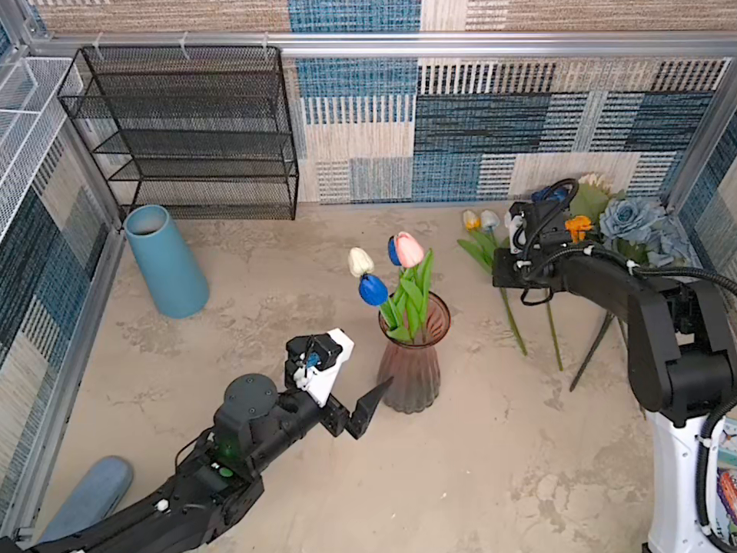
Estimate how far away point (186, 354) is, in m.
1.013
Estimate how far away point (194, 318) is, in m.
1.065
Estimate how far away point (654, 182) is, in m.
1.263
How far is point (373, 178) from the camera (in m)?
1.228
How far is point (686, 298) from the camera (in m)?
0.639
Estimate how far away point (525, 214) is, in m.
0.914
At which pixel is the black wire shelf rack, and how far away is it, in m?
(189, 131), 1.125 m
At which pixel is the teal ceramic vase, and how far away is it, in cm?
(164, 261), 92.0 cm
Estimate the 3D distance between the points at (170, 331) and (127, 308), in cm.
11.1
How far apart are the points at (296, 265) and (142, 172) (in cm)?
36.4
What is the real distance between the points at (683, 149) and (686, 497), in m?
0.801
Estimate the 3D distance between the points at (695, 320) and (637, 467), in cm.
35.2
